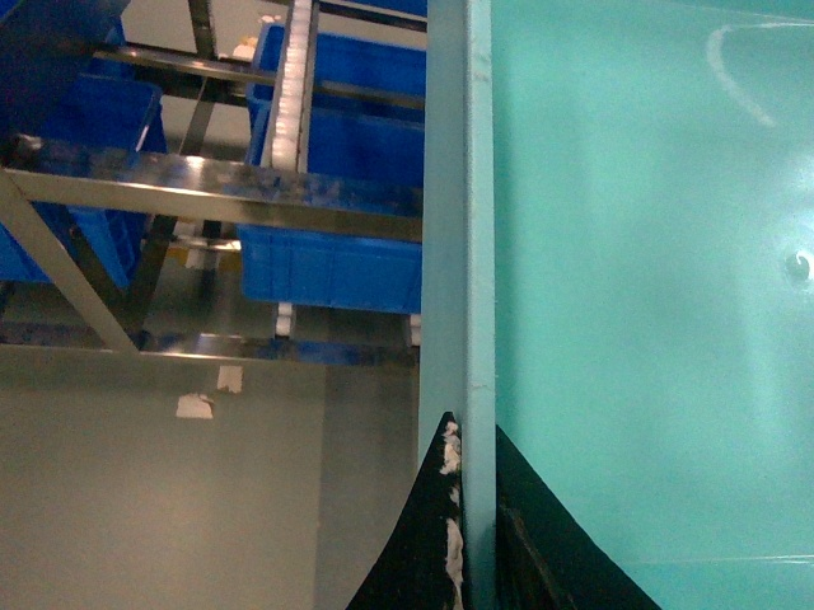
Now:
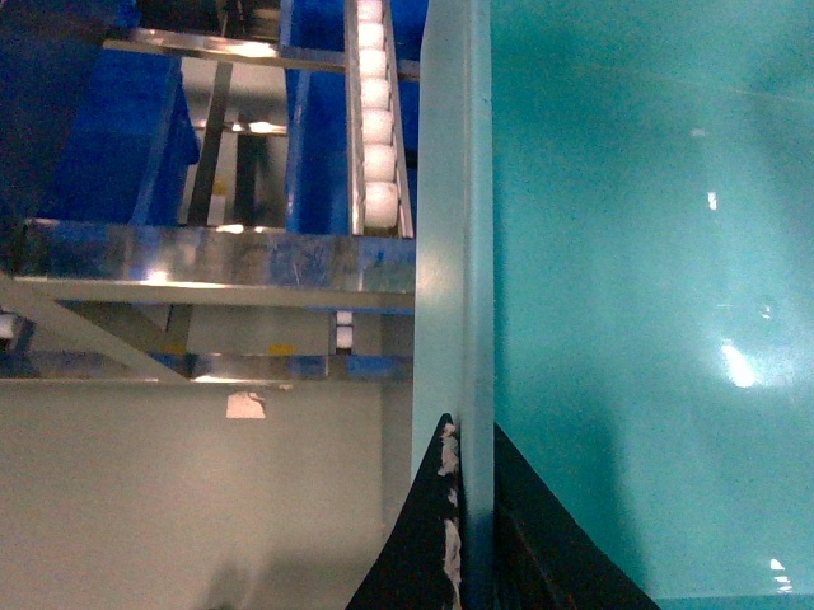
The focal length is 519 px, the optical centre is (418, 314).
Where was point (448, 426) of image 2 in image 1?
on the gripper
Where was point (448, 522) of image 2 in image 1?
on the gripper
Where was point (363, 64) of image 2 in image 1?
[272, 144]
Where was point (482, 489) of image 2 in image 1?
on the gripper
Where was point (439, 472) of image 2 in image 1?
on the gripper
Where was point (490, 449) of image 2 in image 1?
on the gripper
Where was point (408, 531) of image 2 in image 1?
on the gripper
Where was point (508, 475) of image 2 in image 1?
on the gripper
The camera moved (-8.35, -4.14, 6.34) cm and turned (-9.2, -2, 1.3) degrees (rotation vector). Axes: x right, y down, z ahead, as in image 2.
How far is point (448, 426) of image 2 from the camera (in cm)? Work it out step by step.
Match in image 1: it moves with the camera, so can't triangulate
Estimated depth ≈ 8.4 cm
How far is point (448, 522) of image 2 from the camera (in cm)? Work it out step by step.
Match in image 1: it moves with the camera, so can't triangulate
Estimated depth ≈ 6.9 cm
